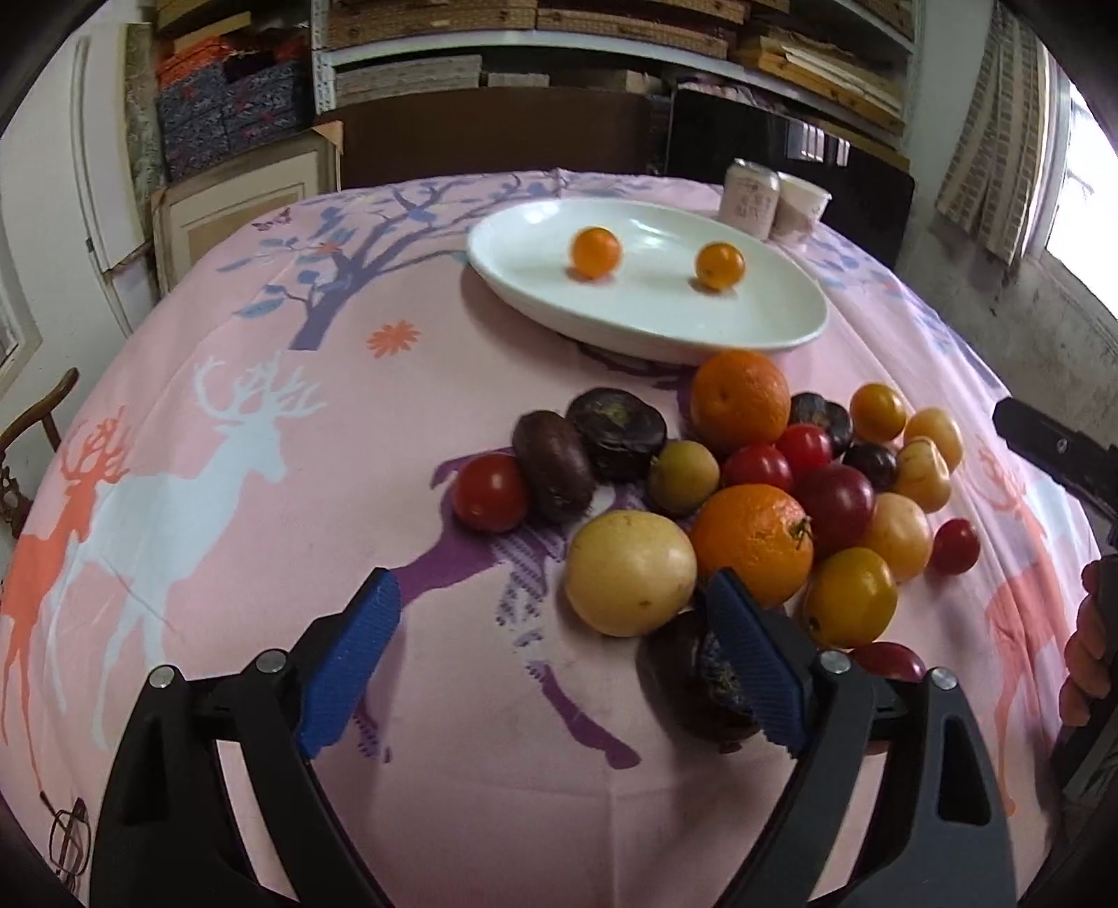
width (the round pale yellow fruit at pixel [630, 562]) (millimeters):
39
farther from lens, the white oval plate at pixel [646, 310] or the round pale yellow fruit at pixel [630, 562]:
white oval plate
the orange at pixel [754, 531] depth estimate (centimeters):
12.2
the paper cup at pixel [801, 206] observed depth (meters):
0.364
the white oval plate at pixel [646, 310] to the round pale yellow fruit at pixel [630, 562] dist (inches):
7.5
